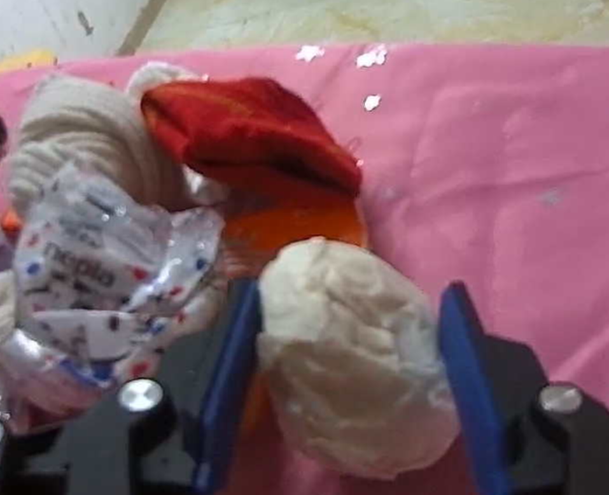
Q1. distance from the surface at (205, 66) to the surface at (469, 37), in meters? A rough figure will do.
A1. Approximately 1.44 m.

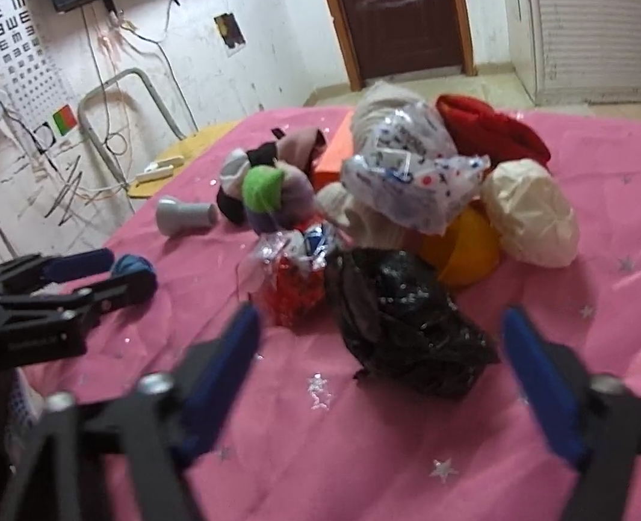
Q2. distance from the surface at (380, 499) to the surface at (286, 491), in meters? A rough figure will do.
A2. Approximately 0.04 m.

